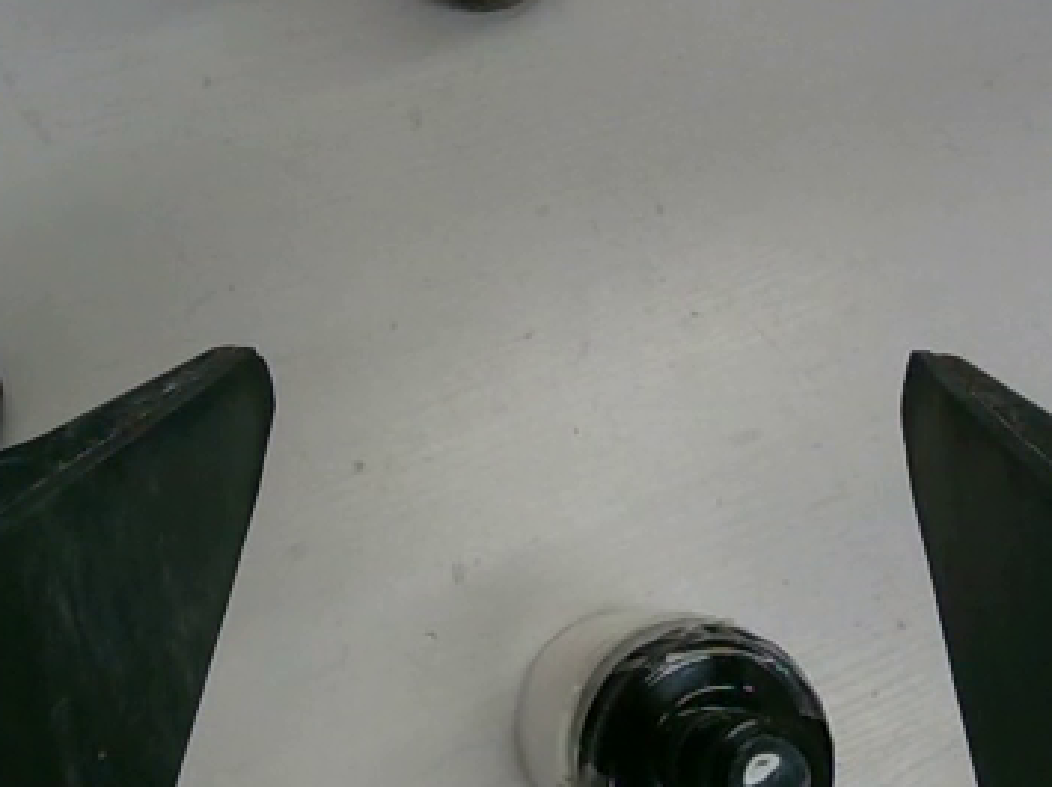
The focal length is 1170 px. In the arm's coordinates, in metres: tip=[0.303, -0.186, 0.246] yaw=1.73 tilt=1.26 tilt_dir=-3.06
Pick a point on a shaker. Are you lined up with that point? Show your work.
Shaker: pixel (690, 755)
Where the gripper would land, going straight down: (450, 558)
Gap right in the image ≈ 0.042 m
Gap up in the image ≈ -0.050 m
Image right, in the arm's axes = (cos(yaw), sin(yaw)) = (cos(1.73), sin(1.73)) = (-0.159, 0.987)
Image up, in the arm's axes = (-sin(yaw), cos(yaw)) = (-0.987, -0.159)
Move = gap right × image right + gap up × image up = 0.042 × (-0.159, 0.987) + (-0.050) × (-0.987, -0.159) = (0.043, 0.049) m
Target = tip + move = (0.303, -0.186) + (0.043, 0.049) = (0.346, -0.137) m
Length of the move = √(0.043² + 0.049²) = 0.065 m
Lined up (within 0.02 m)? 0.065 ≥ 0.02, so no
